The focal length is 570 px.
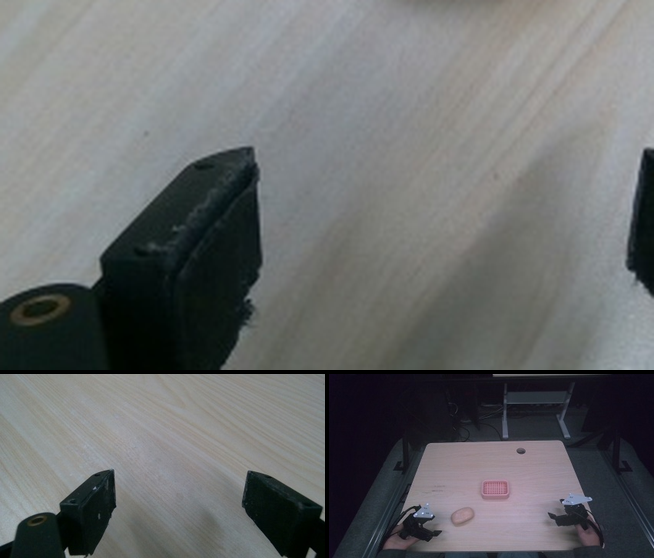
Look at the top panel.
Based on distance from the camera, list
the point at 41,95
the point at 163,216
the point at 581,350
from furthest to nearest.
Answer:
the point at 41,95, the point at 581,350, the point at 163,216

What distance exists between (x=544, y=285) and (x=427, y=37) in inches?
2.47

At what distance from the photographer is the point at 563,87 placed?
0.412 feet

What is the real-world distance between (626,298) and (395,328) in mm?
51

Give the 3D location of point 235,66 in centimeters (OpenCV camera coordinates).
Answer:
(-2.1, -2.8, 13.7)

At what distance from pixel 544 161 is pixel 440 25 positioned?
41mm

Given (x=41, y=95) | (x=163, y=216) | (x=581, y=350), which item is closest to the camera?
(x=163, y=216)

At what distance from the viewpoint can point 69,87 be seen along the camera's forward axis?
0.140 meters

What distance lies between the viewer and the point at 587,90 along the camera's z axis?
0.410 ft

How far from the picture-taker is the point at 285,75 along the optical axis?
0.441 feet

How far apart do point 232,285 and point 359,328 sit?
1.88 inches

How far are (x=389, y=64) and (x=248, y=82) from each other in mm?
34

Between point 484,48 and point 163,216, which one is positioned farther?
point 484,48

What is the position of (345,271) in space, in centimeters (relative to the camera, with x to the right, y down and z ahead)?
(0.4, 1.9, 12.7)

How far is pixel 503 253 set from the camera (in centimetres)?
12.3

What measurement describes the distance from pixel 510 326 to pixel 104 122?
0.103 meters

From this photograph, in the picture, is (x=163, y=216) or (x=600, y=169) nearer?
(x=163, y=216)

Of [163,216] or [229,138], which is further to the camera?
[229,138]

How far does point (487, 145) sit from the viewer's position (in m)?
0.126

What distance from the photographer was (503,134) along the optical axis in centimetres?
12.6

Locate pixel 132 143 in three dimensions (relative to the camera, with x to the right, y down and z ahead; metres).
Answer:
(-0.044, -0.010, 0.137)

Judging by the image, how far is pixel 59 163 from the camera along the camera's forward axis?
138 millimetres

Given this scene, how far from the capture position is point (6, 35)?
14.4 centimetres
